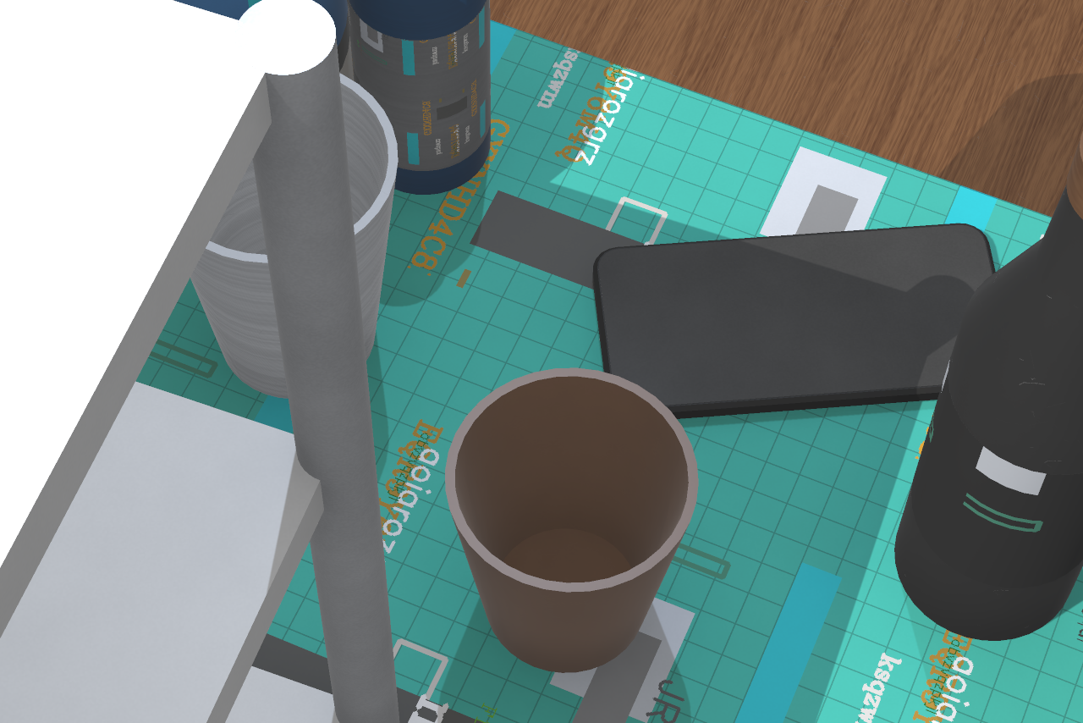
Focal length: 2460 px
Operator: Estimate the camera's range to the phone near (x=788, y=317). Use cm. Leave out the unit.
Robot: 85.5
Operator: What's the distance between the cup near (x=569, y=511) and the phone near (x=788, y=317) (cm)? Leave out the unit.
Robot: 11.1
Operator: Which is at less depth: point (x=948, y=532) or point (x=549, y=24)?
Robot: point (x=948, y=532)
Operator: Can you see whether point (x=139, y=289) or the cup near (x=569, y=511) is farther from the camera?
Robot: cup near (x=569, y=511)
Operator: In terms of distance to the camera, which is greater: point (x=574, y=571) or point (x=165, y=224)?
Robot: point (x=574, y=571)
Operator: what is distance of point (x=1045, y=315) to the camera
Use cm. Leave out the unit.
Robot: 66.4
